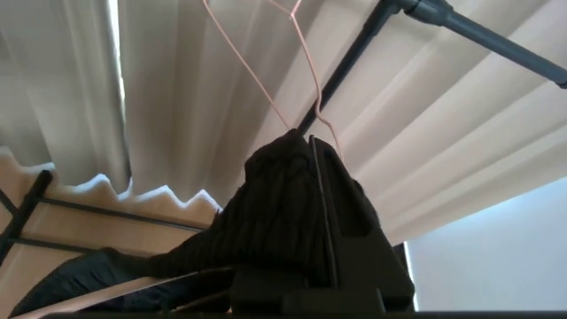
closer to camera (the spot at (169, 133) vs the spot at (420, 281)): The spot at (169, 133)
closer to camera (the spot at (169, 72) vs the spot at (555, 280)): The spot at (169, 72)
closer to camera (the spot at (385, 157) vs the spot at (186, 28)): The spot at (186, 28)
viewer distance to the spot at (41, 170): 1.14 meters
